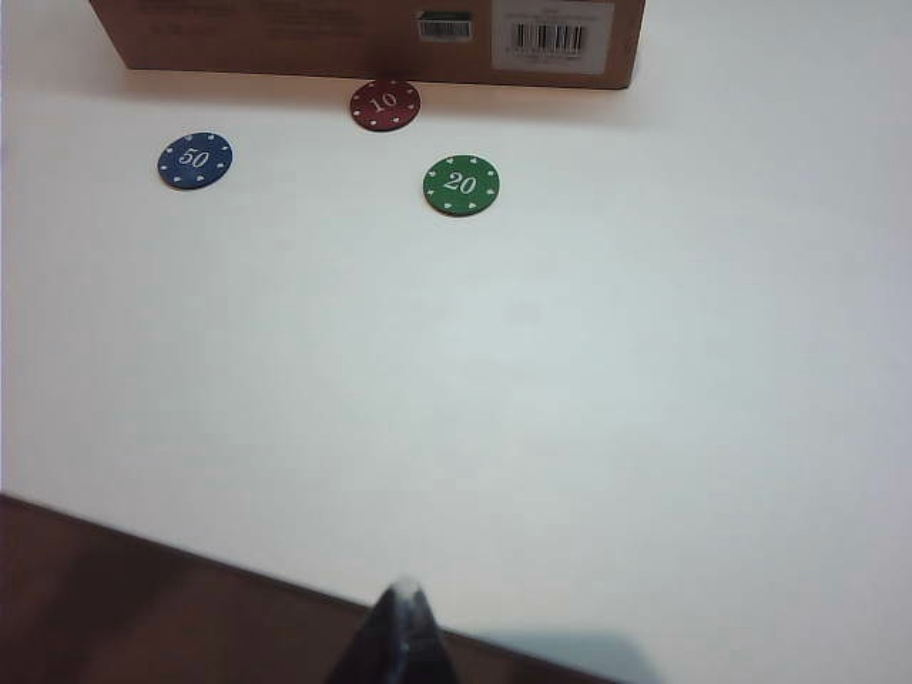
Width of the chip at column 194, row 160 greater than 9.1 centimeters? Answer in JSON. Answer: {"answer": false}
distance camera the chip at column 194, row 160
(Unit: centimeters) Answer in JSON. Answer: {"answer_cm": 34.4}
